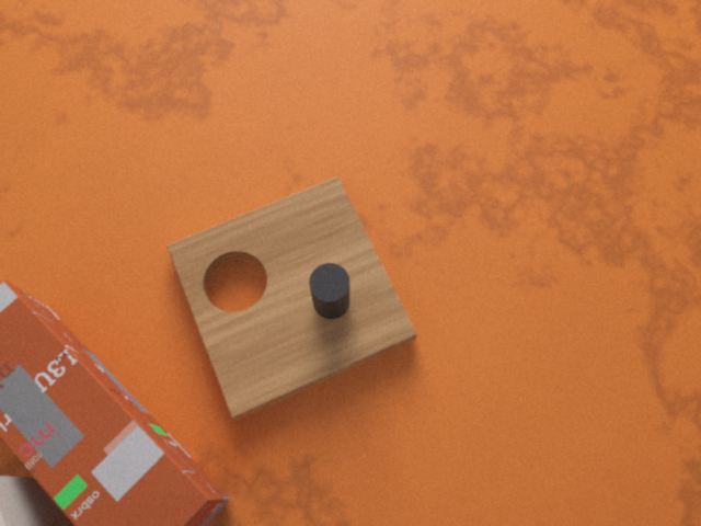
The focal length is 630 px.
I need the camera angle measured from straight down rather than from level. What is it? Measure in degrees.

20 degrees.

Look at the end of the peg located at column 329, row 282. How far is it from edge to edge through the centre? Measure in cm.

1.6 centimeters.

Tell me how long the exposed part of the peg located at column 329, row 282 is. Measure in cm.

2.7 centimeters.

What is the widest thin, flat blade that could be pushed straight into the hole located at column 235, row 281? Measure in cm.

2.9 centimeters.

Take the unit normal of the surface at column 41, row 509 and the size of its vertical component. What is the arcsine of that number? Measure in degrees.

0 degrees.

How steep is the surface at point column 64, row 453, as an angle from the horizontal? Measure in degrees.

0 degrees.

